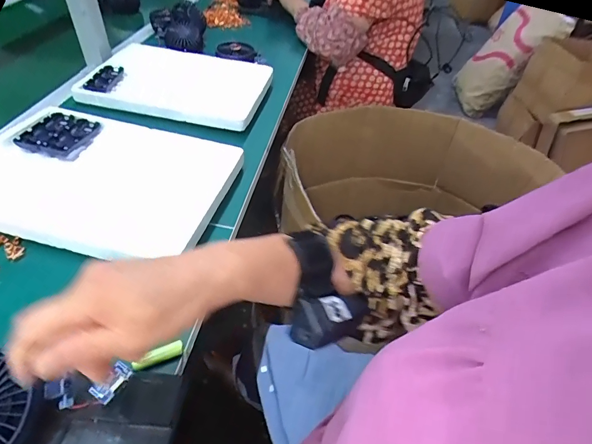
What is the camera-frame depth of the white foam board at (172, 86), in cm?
72.7
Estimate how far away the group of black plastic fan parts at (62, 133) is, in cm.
58.9
